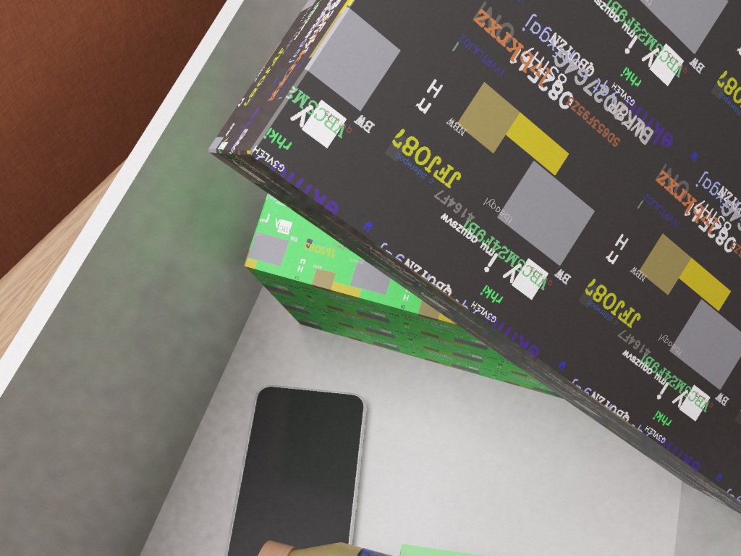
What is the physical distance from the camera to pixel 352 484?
488 mm

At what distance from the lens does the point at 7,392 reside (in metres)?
0.289

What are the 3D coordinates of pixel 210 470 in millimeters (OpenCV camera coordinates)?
(-94, 113, 499)

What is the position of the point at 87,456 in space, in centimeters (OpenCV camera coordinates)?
(-12.2, 7.7, 36.7)

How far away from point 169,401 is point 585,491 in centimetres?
24.5

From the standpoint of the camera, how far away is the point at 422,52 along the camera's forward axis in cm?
21.3

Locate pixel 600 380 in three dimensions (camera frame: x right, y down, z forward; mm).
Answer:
(67, 30, 246)

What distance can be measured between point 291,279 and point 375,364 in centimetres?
15.9

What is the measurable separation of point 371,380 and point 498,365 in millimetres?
94

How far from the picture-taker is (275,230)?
1.325 ft

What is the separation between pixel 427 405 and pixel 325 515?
95 mm

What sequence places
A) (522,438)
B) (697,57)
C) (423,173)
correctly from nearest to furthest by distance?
(423,173) → (697,57) → (522,438)

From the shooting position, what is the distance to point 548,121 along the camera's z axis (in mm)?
228

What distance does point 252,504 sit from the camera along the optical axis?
0.480 metres

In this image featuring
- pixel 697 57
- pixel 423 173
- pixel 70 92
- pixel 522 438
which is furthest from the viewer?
pixel 70 92

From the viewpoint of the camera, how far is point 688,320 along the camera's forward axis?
253mm

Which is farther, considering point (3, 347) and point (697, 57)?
point (3, 347)

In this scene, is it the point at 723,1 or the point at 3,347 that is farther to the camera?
the point at 3,347

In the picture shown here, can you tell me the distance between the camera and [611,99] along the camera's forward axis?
0.765ft

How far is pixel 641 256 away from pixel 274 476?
0.998ft

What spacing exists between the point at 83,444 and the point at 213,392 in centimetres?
16.6

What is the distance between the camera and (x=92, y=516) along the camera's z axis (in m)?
0.390
